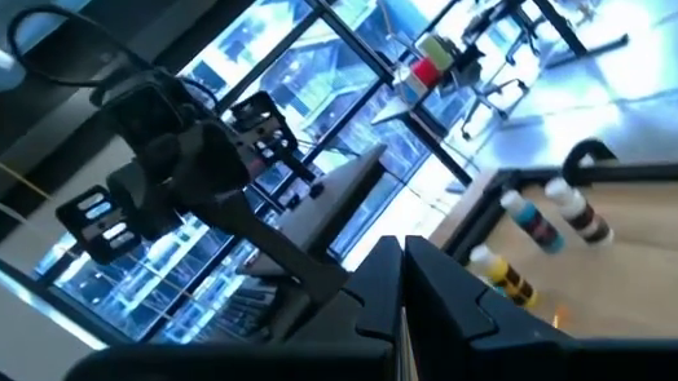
For point x=325, y=23 versus point x=140, y=23, the deeper object is point x=325, y=23.
Comparing point x=619, y=23 with point x=318, y=134, the nearer to the camera is point x=619, y=23.
Taking depth into account, point x=619, y=23 and point x=126, y=283 are 4.24 meters apart.
